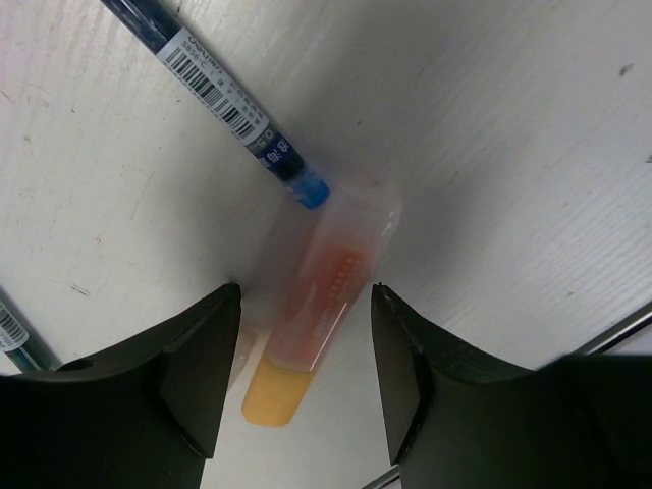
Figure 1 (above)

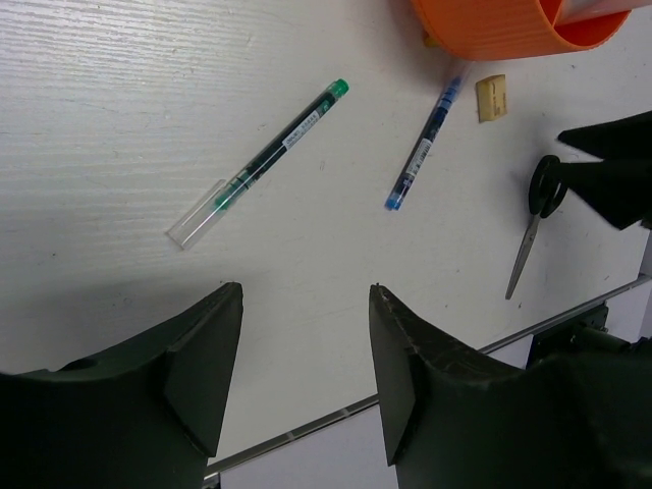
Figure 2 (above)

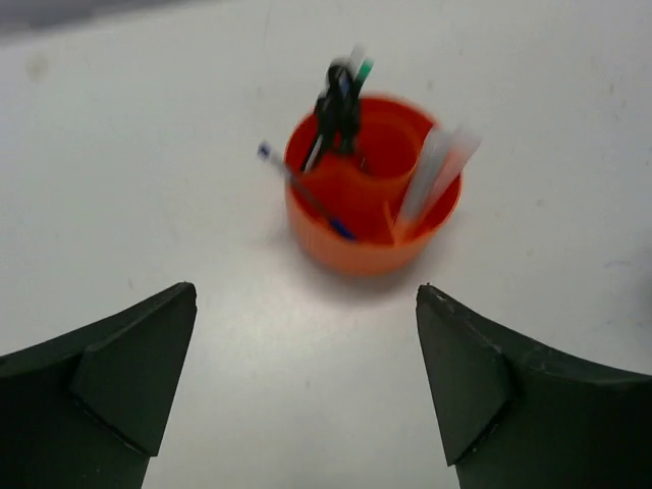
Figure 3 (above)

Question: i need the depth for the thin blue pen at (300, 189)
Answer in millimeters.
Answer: 330 mm.

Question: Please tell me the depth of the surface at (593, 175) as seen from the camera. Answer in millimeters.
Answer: 454 mm.

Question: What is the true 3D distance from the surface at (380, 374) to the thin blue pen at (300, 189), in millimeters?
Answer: 181 mm.

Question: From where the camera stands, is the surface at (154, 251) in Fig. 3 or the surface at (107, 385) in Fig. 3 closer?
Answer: The surface at (107, 385) in Fig. 3.

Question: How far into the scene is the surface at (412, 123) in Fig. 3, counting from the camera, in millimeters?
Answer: 358 mm.

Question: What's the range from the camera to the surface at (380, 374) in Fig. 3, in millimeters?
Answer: 363 mm.

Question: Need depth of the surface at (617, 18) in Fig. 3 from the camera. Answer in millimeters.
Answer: 550 mm.

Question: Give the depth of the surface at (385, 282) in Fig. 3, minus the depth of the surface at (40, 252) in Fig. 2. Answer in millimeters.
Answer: 208 mm.

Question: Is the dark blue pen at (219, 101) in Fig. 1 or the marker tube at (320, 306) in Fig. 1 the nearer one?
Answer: The dark blue pen.

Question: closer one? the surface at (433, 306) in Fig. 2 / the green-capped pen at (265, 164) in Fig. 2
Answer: The green-capped pen at (265, 164) in Fig. 2.

